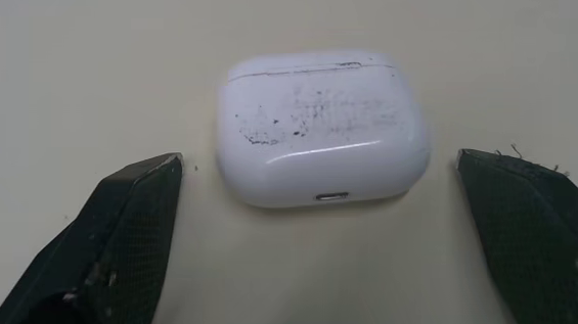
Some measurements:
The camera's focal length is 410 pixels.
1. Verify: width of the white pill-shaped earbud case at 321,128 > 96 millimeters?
no
